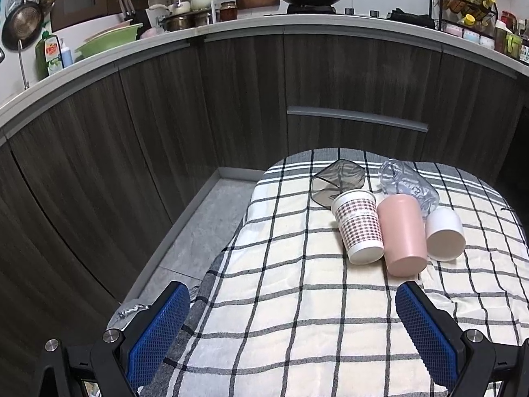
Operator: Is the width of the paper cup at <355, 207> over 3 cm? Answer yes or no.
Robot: Yes
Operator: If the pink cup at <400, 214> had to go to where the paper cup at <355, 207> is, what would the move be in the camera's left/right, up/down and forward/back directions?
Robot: Left 6.5 cm, up 1.0 cm and forward 1.4 cm
